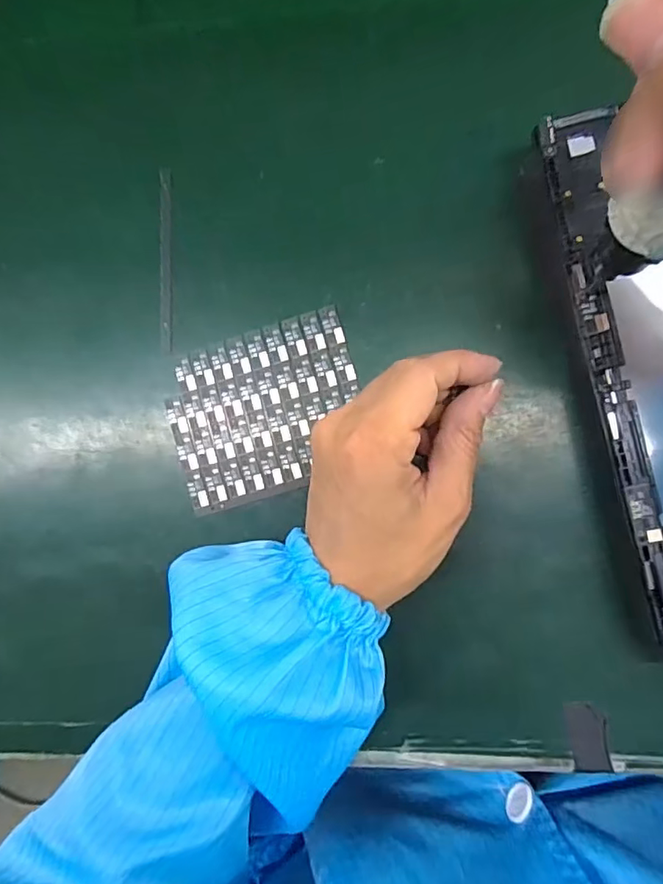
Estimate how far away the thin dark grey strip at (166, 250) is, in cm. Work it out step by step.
Opposite edges: (164, 169), (167, 355)
Actual span ≈ 10.0 cm
Apparent span = √((167 − 164)² + (355 − 169)²) = 186 px
Focal length ≈ 540 px
Distance from the camera = focal length × actual span ÷ apparent span = 540 × 10.0 ÷ 186 = 29.0 cm
